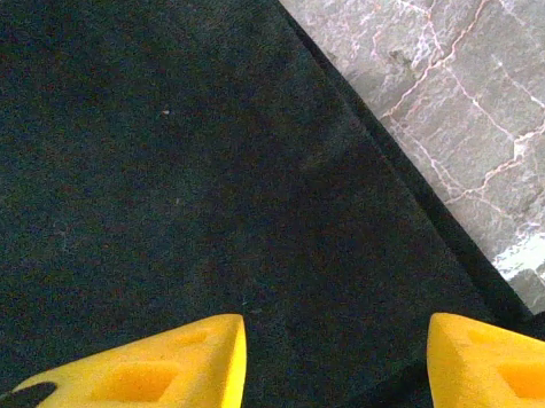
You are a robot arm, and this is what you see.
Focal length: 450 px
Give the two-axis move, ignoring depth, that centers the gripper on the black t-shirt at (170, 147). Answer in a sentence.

Shift 1.8 in left and 1.0 in up.

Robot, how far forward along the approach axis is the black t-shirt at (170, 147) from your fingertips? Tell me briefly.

Approx. 1.6 in.

